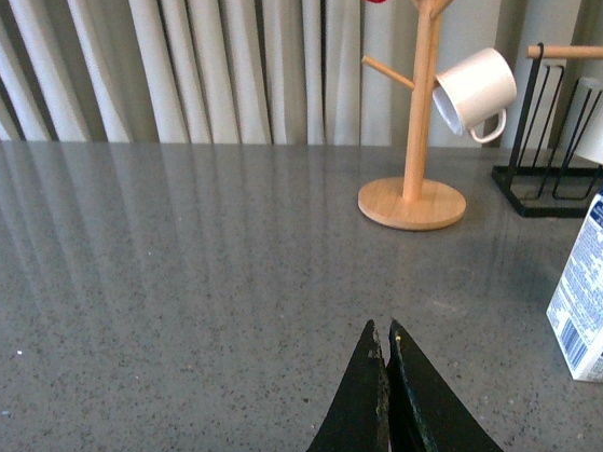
Prompt: For my lab report, what is the width of the cup near column 476, row 90?
Options: 8.5 centimetres | 5.9 centimetres
Response: 8.5 centimetres

